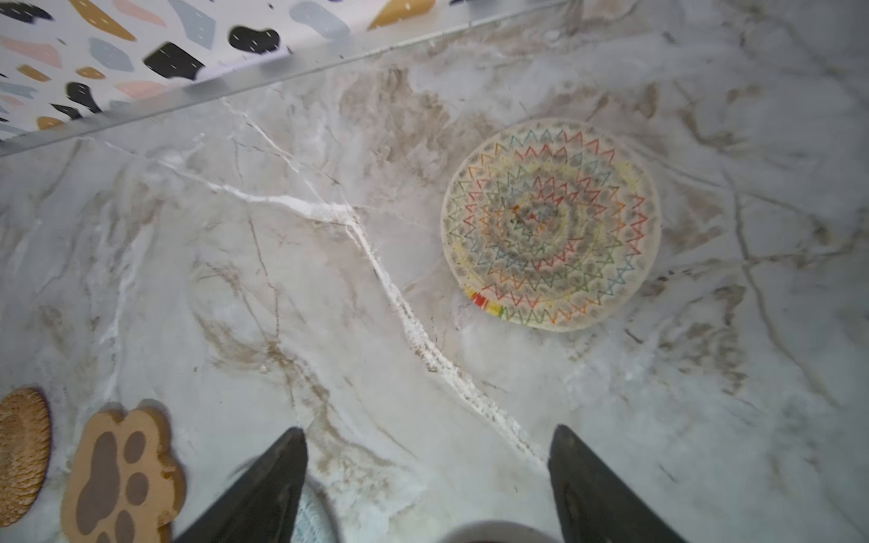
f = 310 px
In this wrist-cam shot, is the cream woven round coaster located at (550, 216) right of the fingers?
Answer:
yes
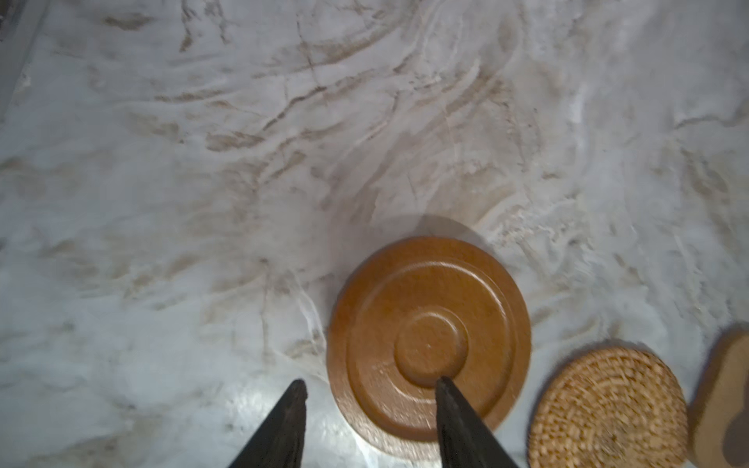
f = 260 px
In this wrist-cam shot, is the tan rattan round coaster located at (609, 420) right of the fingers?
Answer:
yes
